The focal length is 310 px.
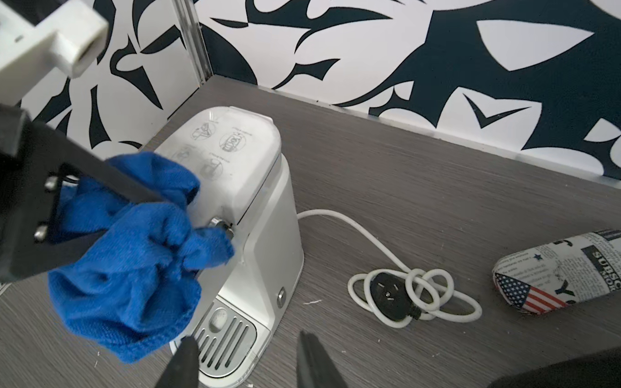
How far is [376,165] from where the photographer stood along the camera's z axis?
0.54 m

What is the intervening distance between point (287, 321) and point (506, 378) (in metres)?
0.22

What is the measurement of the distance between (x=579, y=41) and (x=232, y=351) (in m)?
0.54

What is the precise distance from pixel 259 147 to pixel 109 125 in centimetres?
47.9

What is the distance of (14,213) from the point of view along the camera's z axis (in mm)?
108

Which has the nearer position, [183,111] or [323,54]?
[323,54]

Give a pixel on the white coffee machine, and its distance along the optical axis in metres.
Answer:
(258, 190), 0.241 metres

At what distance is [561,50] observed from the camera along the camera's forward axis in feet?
1.46

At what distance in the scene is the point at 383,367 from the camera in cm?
37.5

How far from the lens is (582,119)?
496 mm

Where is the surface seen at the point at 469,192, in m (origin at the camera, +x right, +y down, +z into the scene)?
(0.225, -0.004, 0.501)

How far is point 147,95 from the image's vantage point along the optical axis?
0.60 metres

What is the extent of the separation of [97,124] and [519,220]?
27.70 inches

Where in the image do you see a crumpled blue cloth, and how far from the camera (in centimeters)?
(136, 289), 14.4 centimeters

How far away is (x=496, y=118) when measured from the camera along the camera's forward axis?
0.54m

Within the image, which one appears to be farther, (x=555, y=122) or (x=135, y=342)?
(x=555, y=122)

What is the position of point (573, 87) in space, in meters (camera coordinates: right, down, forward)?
(0.339, -0.135, 0.470)

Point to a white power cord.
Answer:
(411, 293)

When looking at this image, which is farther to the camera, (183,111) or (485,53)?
(183,111)

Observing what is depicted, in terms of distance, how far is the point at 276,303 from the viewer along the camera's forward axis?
1.179 ft

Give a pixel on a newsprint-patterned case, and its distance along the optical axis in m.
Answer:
(576, 272), 0.394 m
